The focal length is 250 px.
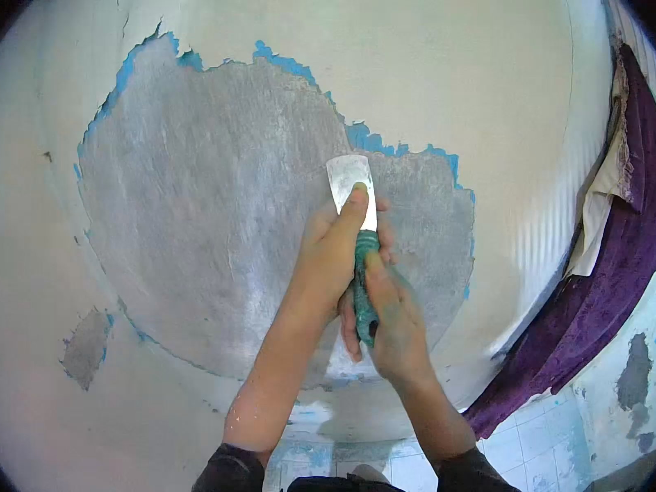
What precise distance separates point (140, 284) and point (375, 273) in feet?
1.33

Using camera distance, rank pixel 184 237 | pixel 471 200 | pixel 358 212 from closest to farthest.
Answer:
1. pixel 358 212
2. pixel 471 200
3. pixel 184 237

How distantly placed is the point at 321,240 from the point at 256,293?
19.4 centimetres

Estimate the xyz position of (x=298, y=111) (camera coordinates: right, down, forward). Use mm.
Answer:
(-27, -125, 209)

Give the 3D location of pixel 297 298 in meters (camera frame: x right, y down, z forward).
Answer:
(-0.025, 0.043, 0.205)

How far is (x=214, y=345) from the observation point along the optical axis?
464mm

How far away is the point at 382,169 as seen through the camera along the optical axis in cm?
24.1

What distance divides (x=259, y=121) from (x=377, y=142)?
11.4 cm

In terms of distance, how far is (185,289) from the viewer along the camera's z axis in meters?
0.36

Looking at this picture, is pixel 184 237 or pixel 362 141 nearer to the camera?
pixel 362 141

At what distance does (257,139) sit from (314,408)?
0.76 metres

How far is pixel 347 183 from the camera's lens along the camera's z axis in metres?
0.23

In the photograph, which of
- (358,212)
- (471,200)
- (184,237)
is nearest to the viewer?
(358,212)

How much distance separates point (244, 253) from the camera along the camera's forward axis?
310mm

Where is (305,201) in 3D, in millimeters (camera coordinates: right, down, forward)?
(-24, -48, 265)

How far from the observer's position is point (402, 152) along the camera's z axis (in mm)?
230

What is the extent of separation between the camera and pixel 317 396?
1.960ft

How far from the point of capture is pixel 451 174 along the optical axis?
0.783ft

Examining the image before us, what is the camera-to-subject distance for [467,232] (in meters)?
0.28

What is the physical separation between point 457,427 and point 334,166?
0.39 m

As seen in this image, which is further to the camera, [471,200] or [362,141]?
[471,200]

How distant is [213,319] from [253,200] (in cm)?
25.4
